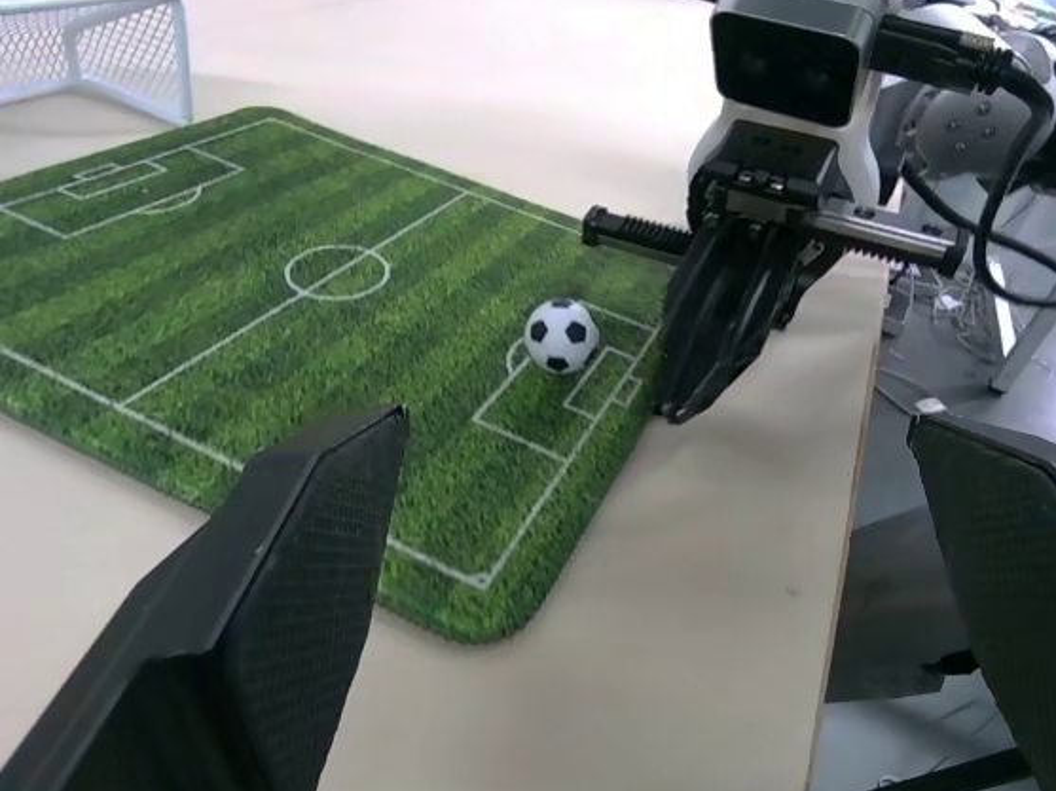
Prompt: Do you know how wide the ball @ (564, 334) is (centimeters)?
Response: 2.3 cm

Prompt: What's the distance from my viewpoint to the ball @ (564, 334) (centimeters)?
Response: 23.0 cm

